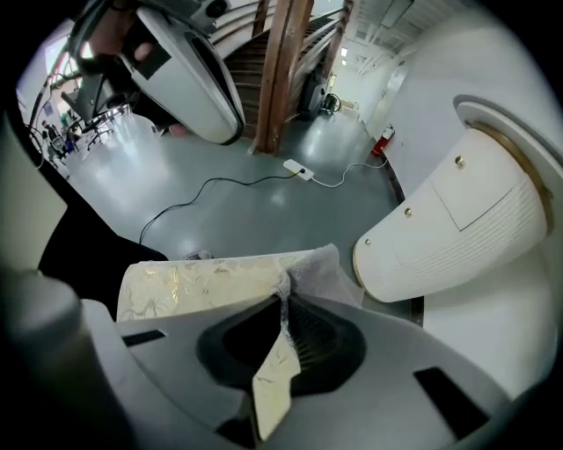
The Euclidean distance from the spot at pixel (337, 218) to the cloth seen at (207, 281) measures 775 mm.
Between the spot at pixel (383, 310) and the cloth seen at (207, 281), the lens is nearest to the cloth seen at (207, 281).
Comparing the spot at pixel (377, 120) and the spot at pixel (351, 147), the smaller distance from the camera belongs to the spot at pixel (351, 147).
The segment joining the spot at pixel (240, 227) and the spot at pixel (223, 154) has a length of 686 mm.
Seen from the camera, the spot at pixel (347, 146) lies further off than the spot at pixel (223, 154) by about 560 mm.
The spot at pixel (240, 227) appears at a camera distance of 625 mm.
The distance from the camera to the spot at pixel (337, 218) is 772 mm.
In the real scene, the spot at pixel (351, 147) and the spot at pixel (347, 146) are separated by 86 mm, point to point.
